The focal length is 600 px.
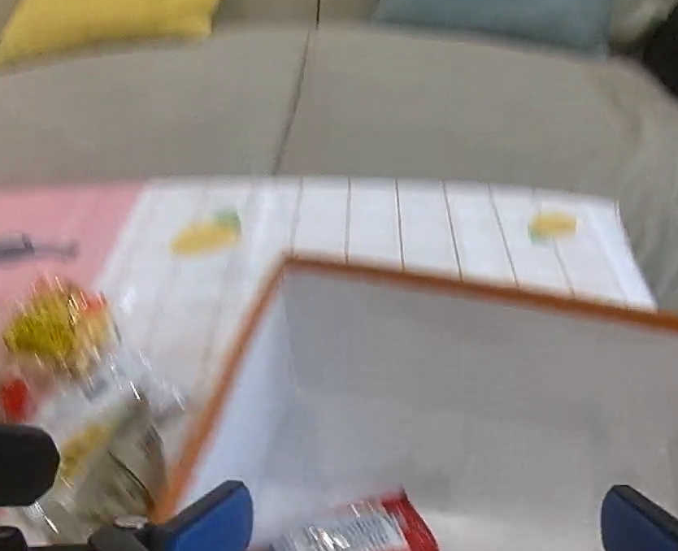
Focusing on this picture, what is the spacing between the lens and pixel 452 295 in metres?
0.33

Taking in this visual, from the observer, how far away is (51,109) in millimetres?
809

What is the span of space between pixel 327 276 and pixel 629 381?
0.631ft

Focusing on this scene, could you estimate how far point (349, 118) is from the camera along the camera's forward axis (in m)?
0.77

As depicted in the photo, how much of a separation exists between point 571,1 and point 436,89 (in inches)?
16.57

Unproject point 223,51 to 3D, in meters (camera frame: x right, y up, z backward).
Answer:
(-0.200, 0.373, -0.959)

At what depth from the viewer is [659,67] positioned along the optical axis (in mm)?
952

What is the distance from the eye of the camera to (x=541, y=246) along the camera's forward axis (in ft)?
1.83

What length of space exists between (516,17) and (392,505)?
0.98 metres

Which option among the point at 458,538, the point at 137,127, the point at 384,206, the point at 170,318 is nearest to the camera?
the point at 458,538

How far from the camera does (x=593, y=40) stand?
1.02 metres

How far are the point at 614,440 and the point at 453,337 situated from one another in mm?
140

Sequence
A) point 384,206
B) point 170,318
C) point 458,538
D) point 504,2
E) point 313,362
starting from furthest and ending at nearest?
point 504,2, point 384,206, point 170,318, point 313,362, point 458,538

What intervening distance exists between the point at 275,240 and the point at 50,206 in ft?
0.89

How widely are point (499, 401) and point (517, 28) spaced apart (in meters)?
0.88

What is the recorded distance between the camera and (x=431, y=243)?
556mm

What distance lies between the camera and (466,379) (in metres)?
0.37

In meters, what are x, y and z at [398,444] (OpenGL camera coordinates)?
(0.037, -0.106, -0.373)

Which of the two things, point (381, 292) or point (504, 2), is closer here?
point (381, 292)

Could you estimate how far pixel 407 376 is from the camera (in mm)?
377

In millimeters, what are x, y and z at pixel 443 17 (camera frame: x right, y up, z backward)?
(178, 484, -1056)

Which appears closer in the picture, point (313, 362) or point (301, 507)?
point (301, 507)

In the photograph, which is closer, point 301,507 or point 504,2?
point 301,507
